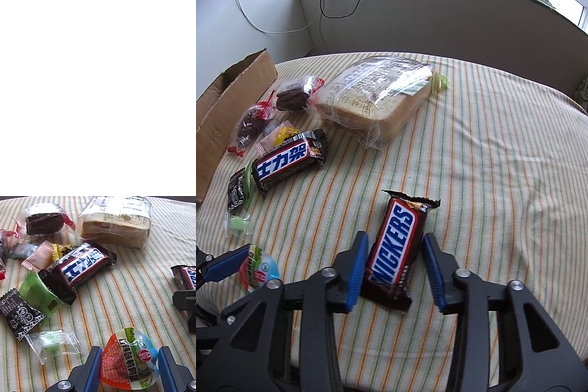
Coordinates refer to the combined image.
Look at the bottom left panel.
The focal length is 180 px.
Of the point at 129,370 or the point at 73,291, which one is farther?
the point at 73,291

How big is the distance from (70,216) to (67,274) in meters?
0.148

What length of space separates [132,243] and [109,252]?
34 mm

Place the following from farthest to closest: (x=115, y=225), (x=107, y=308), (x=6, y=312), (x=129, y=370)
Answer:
(x=115, y=225) → (x=107, y=308) → (x=6, y=312) → (x=129, y=370)

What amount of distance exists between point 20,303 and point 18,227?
0.102 m

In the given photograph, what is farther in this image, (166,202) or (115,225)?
(166,202)

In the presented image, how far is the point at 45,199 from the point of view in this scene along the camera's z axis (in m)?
0.288

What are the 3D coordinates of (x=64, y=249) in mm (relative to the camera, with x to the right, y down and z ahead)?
(-36, -46, 182)

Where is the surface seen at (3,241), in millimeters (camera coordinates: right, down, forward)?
(-105, -58, 172)

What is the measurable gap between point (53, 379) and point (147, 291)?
0.376 feet

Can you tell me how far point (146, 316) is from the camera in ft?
0.491

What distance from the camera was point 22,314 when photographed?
13.0 cm

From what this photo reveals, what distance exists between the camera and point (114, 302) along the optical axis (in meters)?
0.155

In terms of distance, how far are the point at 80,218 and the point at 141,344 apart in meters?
0.153

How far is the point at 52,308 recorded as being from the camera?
0.138 meters

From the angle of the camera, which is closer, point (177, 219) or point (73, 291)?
point (73, 291)

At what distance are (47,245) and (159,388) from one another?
6.95 inches

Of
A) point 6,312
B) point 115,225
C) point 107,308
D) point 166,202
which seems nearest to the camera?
point 6,312

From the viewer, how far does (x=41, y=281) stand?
14.5 cm

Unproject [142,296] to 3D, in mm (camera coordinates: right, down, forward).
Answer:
(41, 2, 164)

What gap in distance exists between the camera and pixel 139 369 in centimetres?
9.9

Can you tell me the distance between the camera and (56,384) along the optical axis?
0.256 ft

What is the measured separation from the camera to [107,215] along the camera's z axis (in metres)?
0.188
